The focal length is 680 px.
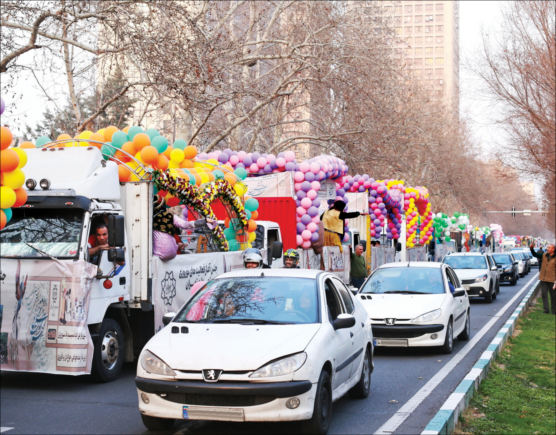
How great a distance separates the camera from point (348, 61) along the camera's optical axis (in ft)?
75.5

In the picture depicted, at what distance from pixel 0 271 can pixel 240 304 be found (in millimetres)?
3268

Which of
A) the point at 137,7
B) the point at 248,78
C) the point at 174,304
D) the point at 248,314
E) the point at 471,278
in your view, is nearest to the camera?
the point at 248,314

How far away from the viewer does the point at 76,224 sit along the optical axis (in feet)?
27.2

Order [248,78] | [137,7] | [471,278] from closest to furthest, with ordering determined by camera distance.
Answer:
[137,7] → [471,278] → [248,78]

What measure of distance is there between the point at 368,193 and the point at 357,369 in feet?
58.8

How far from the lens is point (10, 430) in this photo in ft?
20.4

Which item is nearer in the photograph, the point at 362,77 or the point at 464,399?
the point at 464,399

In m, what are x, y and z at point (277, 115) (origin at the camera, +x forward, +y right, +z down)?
(28.42, -0.02, -4.26)

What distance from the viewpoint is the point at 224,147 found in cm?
3312

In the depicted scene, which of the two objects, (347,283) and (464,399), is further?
(347,283)

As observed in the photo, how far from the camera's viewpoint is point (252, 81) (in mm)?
23547

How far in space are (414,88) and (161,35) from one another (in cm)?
2992

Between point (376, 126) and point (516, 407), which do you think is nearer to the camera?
point (516, 407)

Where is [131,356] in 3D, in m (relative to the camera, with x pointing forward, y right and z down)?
(9.25, -1.99, 1.89)

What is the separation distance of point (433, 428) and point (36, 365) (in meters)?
4.60

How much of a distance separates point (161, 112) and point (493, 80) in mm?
11489

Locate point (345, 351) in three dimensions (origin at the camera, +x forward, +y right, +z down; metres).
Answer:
(6.69, 0.66, 1.31)

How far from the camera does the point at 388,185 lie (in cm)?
2995

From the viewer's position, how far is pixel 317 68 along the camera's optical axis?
70.4ft

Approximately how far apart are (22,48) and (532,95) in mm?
15946

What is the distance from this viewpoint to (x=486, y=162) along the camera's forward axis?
59.7 m

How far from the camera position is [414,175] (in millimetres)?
48469
